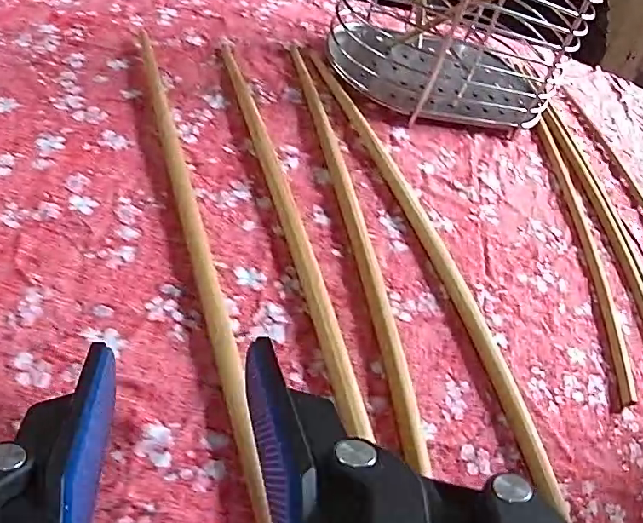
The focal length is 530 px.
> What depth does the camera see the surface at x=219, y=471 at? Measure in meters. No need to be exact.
0.14 meters
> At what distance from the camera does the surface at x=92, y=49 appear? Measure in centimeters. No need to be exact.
23 centimeters
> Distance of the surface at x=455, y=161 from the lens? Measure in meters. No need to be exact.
0.26 meters
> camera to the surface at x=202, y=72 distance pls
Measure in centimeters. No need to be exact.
24 centimeters
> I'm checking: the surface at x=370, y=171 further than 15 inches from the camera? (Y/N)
N
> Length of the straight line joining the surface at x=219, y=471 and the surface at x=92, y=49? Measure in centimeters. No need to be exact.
21 centimeters
